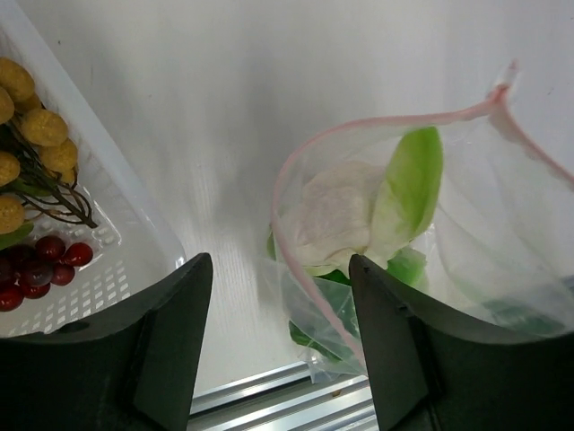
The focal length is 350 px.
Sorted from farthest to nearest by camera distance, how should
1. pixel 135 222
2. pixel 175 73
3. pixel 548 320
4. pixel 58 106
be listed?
pixel 548 320, pixel 175 73, pixel 135 222, pixel 58 106

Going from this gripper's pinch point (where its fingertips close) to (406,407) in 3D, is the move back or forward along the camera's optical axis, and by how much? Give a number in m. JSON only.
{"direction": "back", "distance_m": 0.064}

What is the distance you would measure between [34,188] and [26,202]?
16 millimetres

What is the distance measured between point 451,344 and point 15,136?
260 mm

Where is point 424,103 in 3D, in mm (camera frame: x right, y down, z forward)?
(162, -137, 414)

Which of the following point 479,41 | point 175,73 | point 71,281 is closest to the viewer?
point 71,281

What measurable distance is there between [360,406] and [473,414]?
0.438m

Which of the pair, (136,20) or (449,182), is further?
(449,182)

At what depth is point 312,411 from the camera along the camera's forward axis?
0.416 metres

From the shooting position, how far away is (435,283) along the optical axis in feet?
1.518

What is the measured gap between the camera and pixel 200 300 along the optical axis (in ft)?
0.419

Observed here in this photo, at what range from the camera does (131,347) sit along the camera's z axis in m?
0.071

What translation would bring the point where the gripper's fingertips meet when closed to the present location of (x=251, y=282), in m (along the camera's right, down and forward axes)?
(-0.036, 0.047, 0.215)

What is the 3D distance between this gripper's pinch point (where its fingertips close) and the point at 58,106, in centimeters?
16.3

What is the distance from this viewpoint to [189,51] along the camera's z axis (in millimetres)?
311

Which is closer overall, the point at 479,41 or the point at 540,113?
the point at 479,41

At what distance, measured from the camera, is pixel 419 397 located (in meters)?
0.077

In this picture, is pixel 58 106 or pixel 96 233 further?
pixel 96 233

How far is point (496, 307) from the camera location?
0.513m

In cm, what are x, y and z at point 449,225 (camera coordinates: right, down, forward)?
(21.2, 0.9, 45.7)

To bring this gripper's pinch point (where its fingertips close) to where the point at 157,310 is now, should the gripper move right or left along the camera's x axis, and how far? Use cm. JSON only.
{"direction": "left", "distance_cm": 3.0}

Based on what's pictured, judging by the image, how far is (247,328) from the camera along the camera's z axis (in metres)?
0.370

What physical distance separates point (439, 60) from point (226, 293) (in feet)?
1.193

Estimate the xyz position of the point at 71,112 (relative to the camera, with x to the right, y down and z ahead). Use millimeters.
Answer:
(-124, -61, 198)

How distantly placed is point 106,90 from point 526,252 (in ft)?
1.921

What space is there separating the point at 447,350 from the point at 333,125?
0.334 m

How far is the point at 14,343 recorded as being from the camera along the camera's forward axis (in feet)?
0.135
